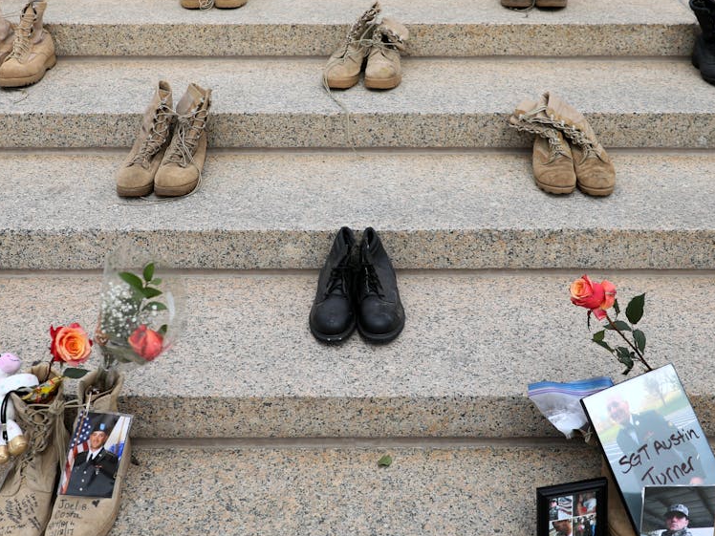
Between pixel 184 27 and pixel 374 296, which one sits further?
pixel 184 27

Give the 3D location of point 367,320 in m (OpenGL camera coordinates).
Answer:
(0.03, -0.17, -2.48)

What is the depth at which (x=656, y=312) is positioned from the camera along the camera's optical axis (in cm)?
265

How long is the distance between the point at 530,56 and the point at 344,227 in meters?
1.65

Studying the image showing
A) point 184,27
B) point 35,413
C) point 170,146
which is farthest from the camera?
point 184,27

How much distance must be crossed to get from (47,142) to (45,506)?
168 centimetres

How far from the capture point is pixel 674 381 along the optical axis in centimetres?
211

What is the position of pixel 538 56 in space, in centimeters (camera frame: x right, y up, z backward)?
(90, 104, -366)

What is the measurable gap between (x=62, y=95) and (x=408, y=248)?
171 cm

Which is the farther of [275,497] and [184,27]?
[184,27]

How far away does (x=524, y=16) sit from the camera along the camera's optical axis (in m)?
3.66

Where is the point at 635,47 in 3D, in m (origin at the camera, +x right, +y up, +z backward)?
(1.36, 1.08, -3.61)

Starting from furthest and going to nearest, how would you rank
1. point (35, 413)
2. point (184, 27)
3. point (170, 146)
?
point (184, 27) → point (170, 146) → point (35, 413)

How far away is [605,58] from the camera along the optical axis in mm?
3661

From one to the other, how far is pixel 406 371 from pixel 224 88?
1652 millimetres

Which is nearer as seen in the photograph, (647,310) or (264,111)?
(647,310)

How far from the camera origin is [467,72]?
11.5ft

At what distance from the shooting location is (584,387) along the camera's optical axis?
2201mm

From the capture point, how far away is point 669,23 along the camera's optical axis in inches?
140

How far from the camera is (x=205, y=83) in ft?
11.2

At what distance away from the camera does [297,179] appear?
3.05m

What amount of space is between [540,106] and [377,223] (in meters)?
0.83

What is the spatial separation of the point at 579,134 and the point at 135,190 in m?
1.72
